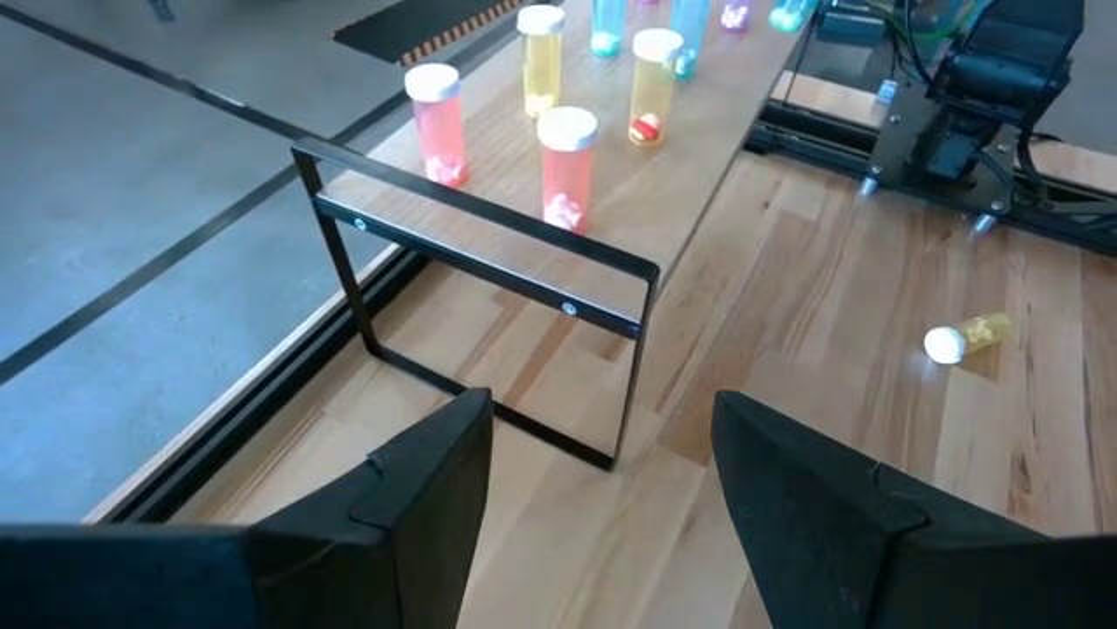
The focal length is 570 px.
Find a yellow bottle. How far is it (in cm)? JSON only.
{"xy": [545, 42], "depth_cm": 33.5}
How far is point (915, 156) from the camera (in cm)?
54.8
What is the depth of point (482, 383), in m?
0.410
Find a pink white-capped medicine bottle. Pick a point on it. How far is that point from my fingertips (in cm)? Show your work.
Where the fingertips would meet: pixel (614, 418), depth ≈ 11.0 cm
Pink white-capped medicine bottle: pixel (431, 81), depth ≈ 27.8 cm
Ahead = object depth - fingertip depth = 27.8 - 11.0 = 16.8 cm
Right of the fingertips ≈ -7.4 cm
Down from the fingertips ≈ -13.6 cm
Straight-line distance = sqrt(ahead^2 + right^2 + down^2) = sqrt(16.8^2 + (-7.4)^2 + (-13.6)^2) = 22.8 cm
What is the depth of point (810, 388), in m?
0.410
